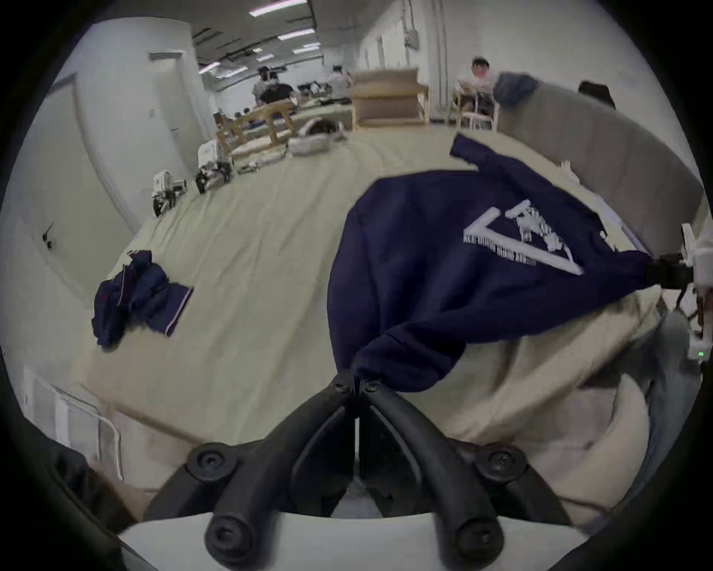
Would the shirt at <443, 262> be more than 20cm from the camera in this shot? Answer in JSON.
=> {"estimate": true}
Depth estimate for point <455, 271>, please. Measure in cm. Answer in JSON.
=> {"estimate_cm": 22.4}
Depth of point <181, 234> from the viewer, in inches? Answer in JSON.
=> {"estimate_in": 17.5}
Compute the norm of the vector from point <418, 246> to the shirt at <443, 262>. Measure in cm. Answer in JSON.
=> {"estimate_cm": 3.6}
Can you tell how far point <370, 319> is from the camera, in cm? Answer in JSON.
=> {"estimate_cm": 20.2}
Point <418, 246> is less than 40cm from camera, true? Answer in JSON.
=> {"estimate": true}
